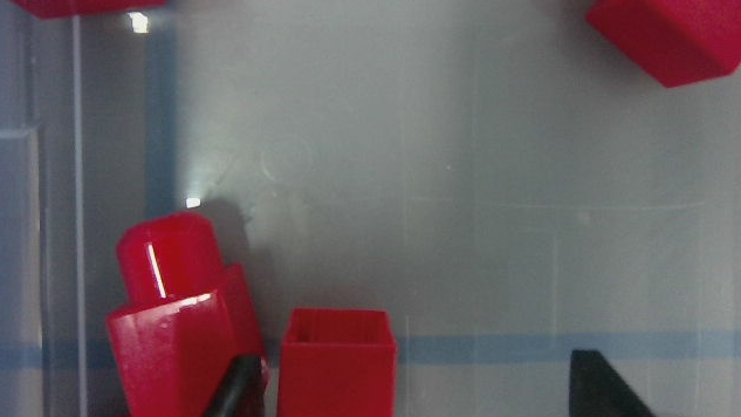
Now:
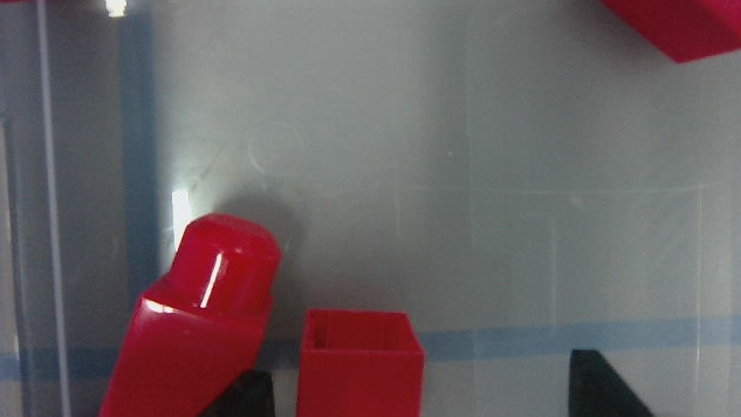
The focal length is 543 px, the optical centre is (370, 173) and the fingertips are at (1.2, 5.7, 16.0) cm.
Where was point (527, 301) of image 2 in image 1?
[528, 310]
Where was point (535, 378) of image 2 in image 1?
[536, 385]
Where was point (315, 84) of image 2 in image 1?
[325, 100]
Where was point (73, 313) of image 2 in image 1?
[93, 308]
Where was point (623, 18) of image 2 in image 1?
[617, 44]
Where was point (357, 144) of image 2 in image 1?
[363, 156]
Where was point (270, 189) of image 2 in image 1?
[280, 196]
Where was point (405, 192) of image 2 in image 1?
[408, 203]
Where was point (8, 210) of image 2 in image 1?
[38, 210]
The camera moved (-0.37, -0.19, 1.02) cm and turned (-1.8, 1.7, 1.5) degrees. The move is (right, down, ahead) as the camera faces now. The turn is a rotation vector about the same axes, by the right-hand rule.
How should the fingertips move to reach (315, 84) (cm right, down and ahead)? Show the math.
Match in image 1: (325, 100)
Lens distortion: small
Without the rotation = (325, 100) rotated by (1.8, -1.7, -1.5) degrees = (306, 84)
Disparity in x = 306 - 315 = -9 px, too small to triangulate
Depth ~ 16.9 cm
Right of the camera = (x - centre x) * depth / focal length = (315 - 370) * 16.9 / 543 = -1.7 cm
Down from the camera = (y - centre y) * depth / focal length = (84 - 173) * 16.9 / 543 = -2.8 cm
From the fingertips = (right, down, depth) - fingertips = (-1.7, -2.8, 16.9) - (1.2, 5.7, 16.0) = (-2.9, -8.5, 0.9) cm
Would the fingertips close on that exact spot? no
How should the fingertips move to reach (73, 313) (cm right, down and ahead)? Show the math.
Match in image 1: (93, 308)
Lens distortion: small
Without the rotation = (93, 308) rotated by (1.8, -1.7, -1.5) degrees = (78, 299)
Disparity in y = 299 - 313 = -14 px
Pixels from centre = 299 - 173 = 126 px
Depth = (focal length * move down - pixels from centre * move ahead) / disparity = (543 * (-0.19) - 126 * 1.02) / (-14) = (-103.17 - 128.52) / (-14) = -231.69 / (-14) = 16.5 cm
Right of the camera = (x - centre x) * depth / focal length = (73 - 370) * 16.5 / 543 = -9.0 cm
Down from the camera = (y - centre y) * depth / focal length = (313 - 173) * 16.5 / 543 = 4.3 cm
From the fingertips = (right, down, depth) - fingertips = (-9.0, 4.3, 16.5) - (1.2, 5.7, 16.0) = (-10.2, -1.4, 0.5) cm
Would the fingertips close on that exact spot? no
